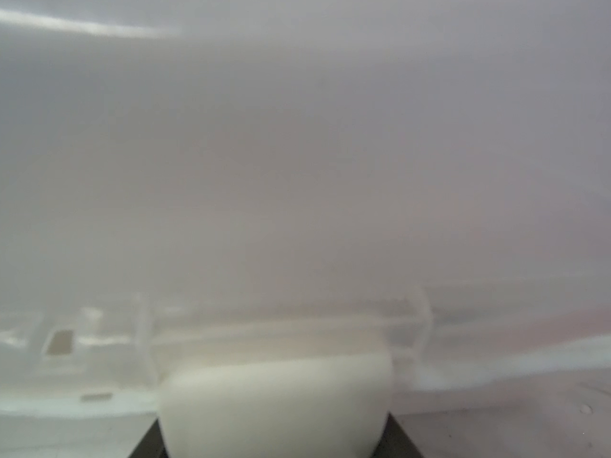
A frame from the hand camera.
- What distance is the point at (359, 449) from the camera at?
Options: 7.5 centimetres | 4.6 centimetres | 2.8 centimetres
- 7.5 centimetres
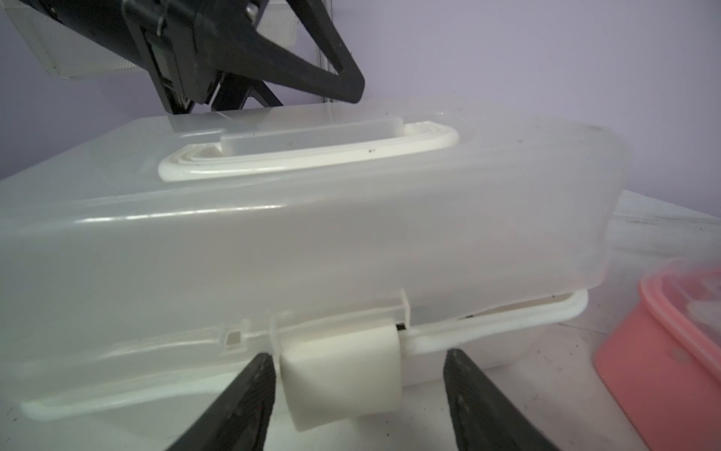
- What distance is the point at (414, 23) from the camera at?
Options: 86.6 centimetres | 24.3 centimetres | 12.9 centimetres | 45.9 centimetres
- 45.9 centimetres
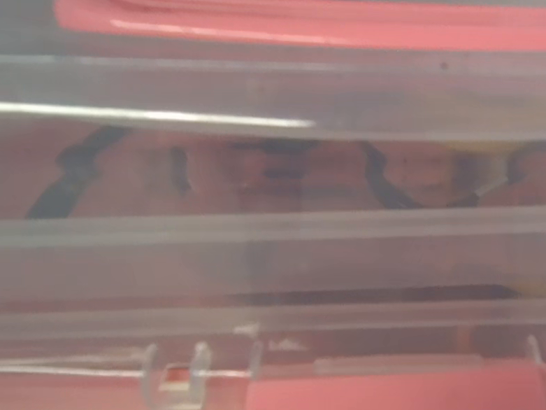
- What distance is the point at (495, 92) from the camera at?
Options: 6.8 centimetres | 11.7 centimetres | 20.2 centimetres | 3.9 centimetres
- 6.8 centimetres
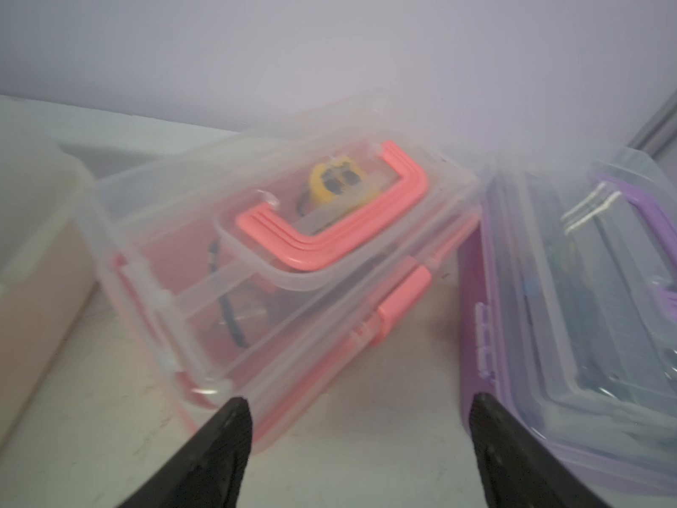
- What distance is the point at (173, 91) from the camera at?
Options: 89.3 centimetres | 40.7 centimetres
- 40.7 centimetres
